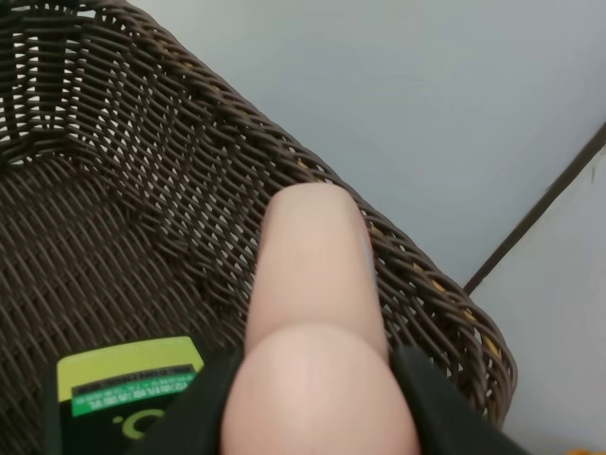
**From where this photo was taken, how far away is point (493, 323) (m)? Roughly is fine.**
About 0.23 meters from the camera.

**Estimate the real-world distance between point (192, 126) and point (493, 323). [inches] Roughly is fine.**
Close to 7 inches.

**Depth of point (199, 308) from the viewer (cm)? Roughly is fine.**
It's 30 centimeters away.

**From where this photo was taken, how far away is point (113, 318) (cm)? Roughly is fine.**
I'd say 28 centimeters.

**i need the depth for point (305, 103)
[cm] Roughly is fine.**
Somewhere near 30 centimeters.

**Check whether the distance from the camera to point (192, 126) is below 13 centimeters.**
nope

